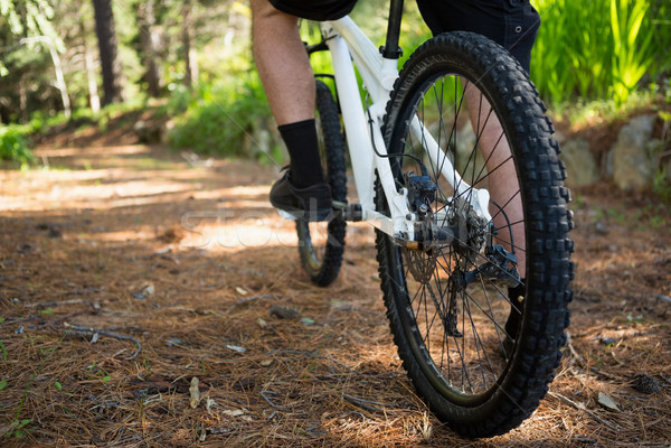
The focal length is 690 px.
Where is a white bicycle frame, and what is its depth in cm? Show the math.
Location: (361, 131)
Endpoints: (334, 21), (413, 239)
Size in the image = sqrt((413 - 334)^2 + (239 - 21)^2) = 232 px
Actual size: about 46.0 cm
Depth = focal length * actual size / size in the image = 690 * 46.0 / 232 = 136.8 cm
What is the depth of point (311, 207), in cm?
143.6
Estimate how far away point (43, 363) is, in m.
1.226
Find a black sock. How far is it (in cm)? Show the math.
Location: (302, 152)
Endpoints: (296, 122), (310, 185)
Size in the image = sqrt((310 - 296)^2 + (185 - 122)^2) = 65 px
Actual size: about 12.8 cm
Depth = focal length * actual size / size in the image = 690 * 12.8 / 65 = 135.9 cm
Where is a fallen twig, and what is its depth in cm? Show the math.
Location: (111, 335)
Endpoints: (66, 324), (141, 348)
Size in the image = sqrt((141 - 66)^2 + (348 - 324)^2) = 79 px
Actual size: about 15.5 cm
Depth = focal length * actual size / size in the image = 690 * 15.5 / 79 = 135.4 cm
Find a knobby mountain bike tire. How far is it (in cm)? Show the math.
Location: (460, 281)
Endpoints: (466, 33), (487, 436)
Size in the image = sqrt((487 - 466)^2 + (436 - 33)^2) = 404 px
Actual size: about 67.5 cm
Depth = focal length * actual size / size in the image = 690 * 67.5 / 404 = 115.3 cm
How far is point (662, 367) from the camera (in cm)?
128.4
